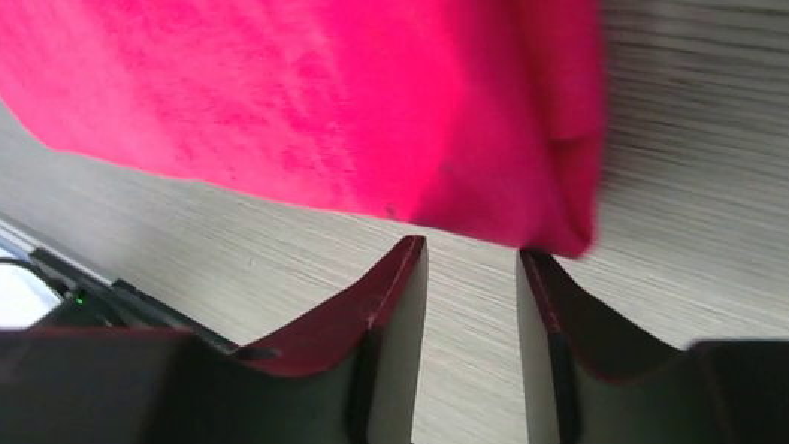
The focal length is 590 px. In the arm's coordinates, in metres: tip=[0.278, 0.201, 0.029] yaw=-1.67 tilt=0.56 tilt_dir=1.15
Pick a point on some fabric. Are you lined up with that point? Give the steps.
Fabric: at (335, 14)
Going straight down, the gripper lands at: (502, 208)
Error right in the picture ≈ -0.022 m
Error up in the picture ≈ 0.063 m
Picture right, in the arm's axes = (cos(yaw), sin(yaw)) = (cos(-1.67), sin(-1.67)) = (-0.099, -0.995)
Picture up, in the arm's axes = (-sin(yaw), cos(yaw)) = (0.995, -0.099)
Move = error right × picture right + error up × picture up = -0.022 × (-0.099, -0.995) + 0.063 × (0.995, -0.099) = (0.065, 0.016) m
Target = tip + move = (0.278, 0.201) + (0.065, 0.016) = (0.343, 0.217) m
Length of the move = √(0.065² + 0.016²) = 0.067 m
Lined up (within 0.02 m)? 0.067 ≥ 0.02, so no
